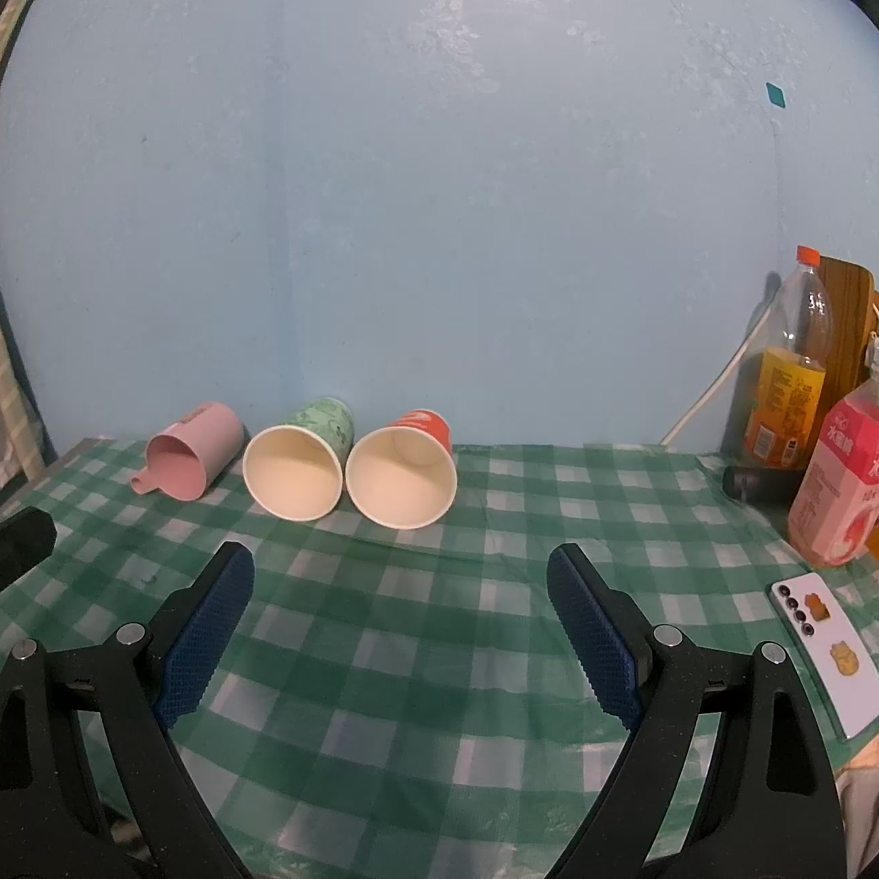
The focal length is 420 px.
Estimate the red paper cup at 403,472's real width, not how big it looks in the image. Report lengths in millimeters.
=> 87 mm
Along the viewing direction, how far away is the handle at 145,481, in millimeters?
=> 364 mm
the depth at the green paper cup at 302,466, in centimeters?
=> 38.7 cm
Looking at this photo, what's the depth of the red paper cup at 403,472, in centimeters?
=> 35.8 cm
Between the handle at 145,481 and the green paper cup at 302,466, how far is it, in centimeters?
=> 16.8 cm
